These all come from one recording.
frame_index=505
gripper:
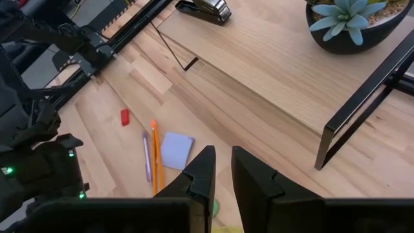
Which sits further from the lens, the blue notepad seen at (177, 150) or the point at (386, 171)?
blue notepad seen at (177, 150)
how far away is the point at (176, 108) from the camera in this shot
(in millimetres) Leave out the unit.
534
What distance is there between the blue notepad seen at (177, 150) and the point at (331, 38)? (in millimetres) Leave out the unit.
349
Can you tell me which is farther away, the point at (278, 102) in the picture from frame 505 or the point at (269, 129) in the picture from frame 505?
point at (269, 129) in the picture from frame 505
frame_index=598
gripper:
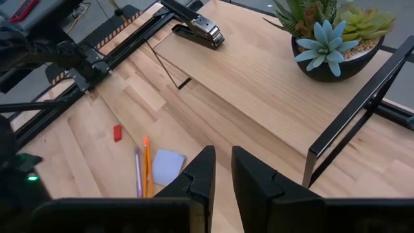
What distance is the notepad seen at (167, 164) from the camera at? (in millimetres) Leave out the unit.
477
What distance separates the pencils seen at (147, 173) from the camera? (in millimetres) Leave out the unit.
489
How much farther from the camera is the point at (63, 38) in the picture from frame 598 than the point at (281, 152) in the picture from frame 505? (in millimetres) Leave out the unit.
628
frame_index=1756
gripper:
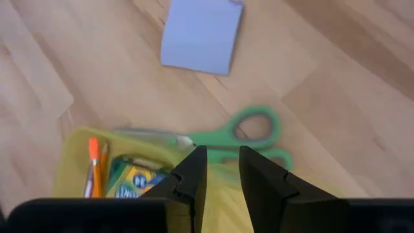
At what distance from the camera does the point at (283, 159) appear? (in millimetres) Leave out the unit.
193
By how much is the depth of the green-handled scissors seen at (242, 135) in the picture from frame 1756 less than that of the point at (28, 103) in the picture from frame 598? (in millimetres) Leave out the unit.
442
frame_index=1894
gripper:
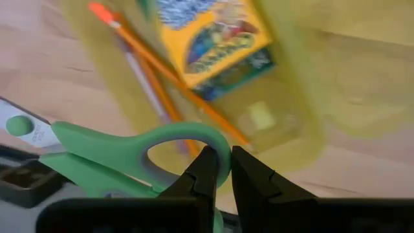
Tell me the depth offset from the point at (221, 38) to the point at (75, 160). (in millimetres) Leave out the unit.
-47
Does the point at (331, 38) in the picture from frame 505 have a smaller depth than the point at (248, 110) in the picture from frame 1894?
Nope.
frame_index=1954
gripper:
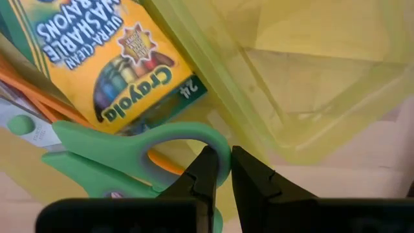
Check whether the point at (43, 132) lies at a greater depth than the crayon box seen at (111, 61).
Yep.
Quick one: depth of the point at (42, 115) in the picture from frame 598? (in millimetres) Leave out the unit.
718
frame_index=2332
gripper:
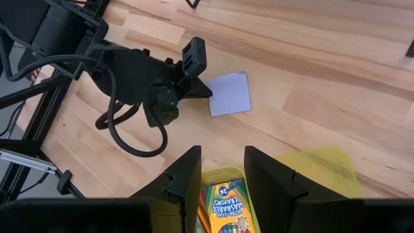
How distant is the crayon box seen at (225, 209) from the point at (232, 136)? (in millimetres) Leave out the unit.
121
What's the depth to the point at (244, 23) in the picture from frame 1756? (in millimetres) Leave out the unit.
211
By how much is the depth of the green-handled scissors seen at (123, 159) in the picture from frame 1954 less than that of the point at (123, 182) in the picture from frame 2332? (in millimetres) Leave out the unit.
362
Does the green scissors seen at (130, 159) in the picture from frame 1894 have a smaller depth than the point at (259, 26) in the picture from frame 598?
Yep.
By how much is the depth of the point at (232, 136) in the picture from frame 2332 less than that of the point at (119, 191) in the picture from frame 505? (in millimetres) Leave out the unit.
102
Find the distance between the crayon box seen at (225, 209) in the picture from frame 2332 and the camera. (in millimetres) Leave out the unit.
334
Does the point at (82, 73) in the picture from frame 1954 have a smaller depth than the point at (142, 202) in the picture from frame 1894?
Nope.
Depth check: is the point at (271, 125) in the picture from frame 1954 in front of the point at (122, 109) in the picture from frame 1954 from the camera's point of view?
Nope.
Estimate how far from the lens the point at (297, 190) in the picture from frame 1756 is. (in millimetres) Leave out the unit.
63
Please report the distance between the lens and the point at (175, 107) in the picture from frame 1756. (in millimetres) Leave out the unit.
226
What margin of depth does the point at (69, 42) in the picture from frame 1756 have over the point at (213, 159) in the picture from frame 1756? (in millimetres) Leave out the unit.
64
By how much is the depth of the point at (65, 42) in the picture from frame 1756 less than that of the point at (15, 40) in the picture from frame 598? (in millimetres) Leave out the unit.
109
